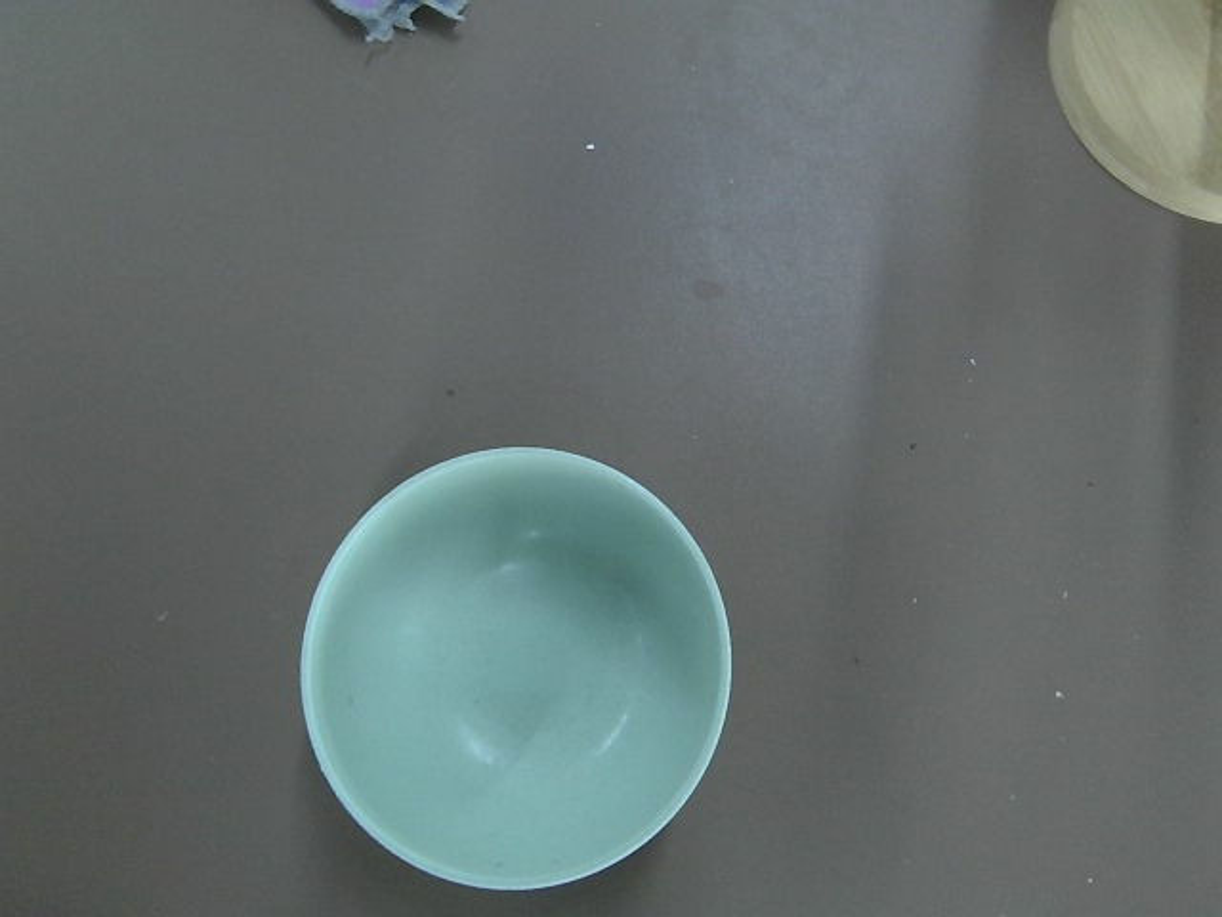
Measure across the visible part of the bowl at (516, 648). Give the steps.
Actual size ≈ 13.5 cm
Edges: (302, 667), (730, 667)
Size in the image = 730 - 302 = 428 px
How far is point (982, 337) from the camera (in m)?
0.357
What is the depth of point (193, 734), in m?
0.325
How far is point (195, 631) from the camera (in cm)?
33.3
